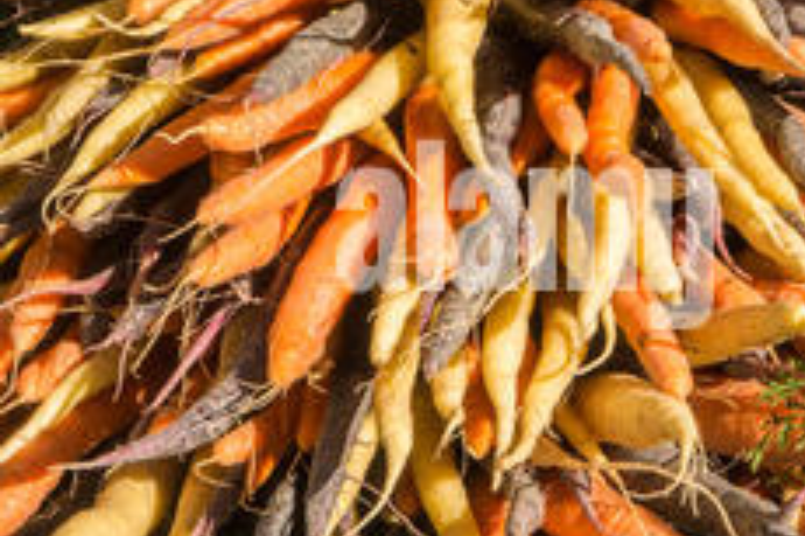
Q: Taking depth into account, what's the distance between point 474,246 and the orange carrot at 327,282?
A: approx. 7.0 centimetres
Q: Quick one: depth of the orange carrot at 327,282?
A: approx. 95.8 centimetres
Q: How far away from the viewer does point 474,246 sit?
A: approx. 93.7 centimetres
Q: Depth estimate for point 803,152, please.
A: approx. 97.9 centimetres
Q: Need depth of point 729,415 from the camera.
A: approx. 99.7 centimetres
Q: Compute the depth of point 239,113 in camera coordinates.
A: approx. 95.7 centimetres
